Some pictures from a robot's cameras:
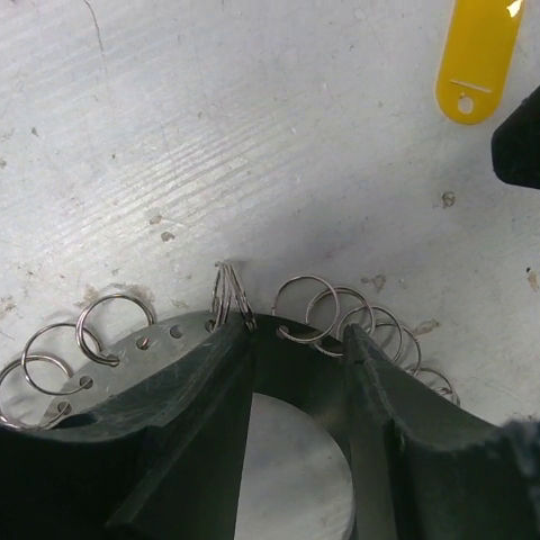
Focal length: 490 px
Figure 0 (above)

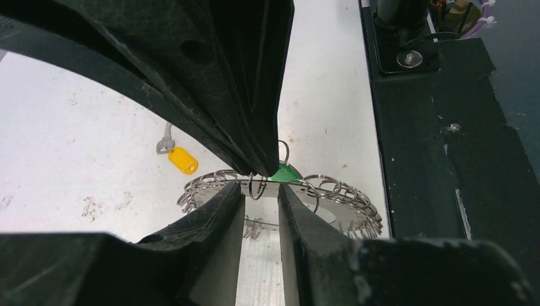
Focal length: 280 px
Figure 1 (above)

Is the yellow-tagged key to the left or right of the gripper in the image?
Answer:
left
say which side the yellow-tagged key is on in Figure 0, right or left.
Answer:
right
